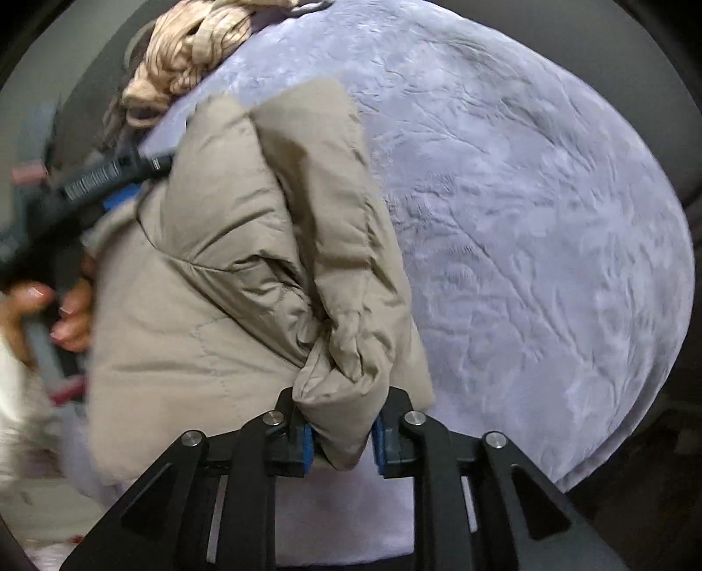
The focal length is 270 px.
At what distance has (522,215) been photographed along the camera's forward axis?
5.19 inches

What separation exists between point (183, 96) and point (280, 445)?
79.0cm

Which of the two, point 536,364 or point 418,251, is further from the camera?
point 418,251

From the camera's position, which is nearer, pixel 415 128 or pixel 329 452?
pixel 329 452

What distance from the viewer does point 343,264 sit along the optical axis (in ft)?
0.342

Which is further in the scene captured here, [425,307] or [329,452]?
[425,307]

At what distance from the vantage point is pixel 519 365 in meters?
0.118

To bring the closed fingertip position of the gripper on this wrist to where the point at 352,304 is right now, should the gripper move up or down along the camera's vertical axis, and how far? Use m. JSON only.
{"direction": "up", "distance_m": 0.033}

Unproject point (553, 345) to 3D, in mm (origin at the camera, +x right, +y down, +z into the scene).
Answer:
(113, 27, 111)

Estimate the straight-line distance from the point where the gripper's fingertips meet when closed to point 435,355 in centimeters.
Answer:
5.0

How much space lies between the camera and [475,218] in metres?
0.144

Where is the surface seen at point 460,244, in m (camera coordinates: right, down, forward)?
(0.068, -0.030, 0.145)

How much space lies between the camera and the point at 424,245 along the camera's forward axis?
154 millimetres

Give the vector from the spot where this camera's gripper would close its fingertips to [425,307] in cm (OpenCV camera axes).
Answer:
(4.5, -3.0, 1.8)

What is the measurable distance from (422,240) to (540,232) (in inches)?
2.99

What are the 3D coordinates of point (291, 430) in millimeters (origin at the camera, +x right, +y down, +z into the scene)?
(-16, 43, 77)

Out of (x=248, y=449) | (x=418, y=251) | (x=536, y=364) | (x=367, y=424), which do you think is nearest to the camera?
(x=248, y=449)

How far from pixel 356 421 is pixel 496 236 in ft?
0.414

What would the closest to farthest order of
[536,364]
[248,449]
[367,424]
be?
[248,449], [367,424], [536,364]

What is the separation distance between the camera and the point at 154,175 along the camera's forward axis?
14.5cm

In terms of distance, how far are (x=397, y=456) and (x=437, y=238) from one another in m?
0.124

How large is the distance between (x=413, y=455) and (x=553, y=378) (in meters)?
0.100

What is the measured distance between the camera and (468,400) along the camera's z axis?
12.6cm

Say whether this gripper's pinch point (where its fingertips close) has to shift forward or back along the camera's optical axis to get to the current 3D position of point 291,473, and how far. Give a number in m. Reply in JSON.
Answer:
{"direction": "back", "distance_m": 0.061}

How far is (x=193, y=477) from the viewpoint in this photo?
1.98 inches

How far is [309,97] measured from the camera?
131 mm
